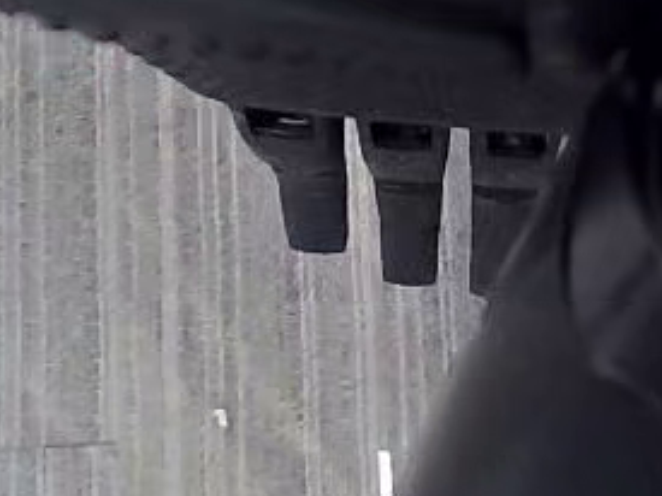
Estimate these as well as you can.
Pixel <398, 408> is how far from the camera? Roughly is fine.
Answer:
Maybe 53 cm.
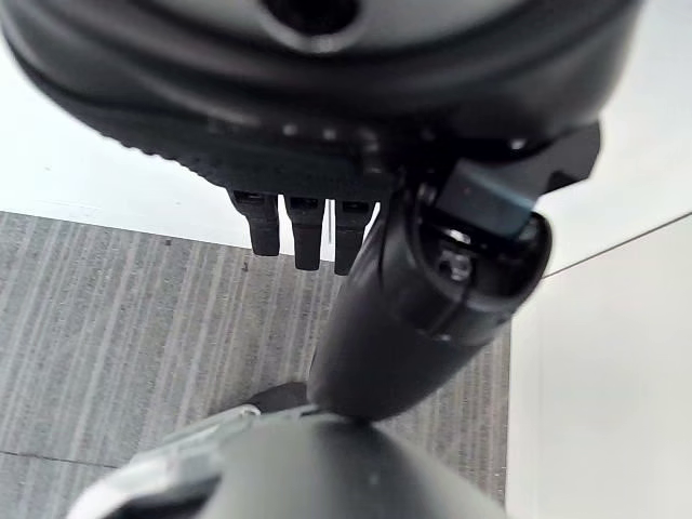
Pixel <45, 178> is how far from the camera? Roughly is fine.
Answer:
Maybe 46 cm.
